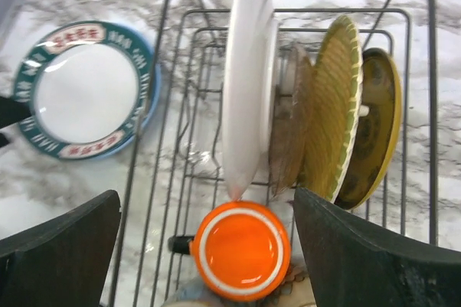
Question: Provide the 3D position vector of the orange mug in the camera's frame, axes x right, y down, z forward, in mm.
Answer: 18, 77, 251

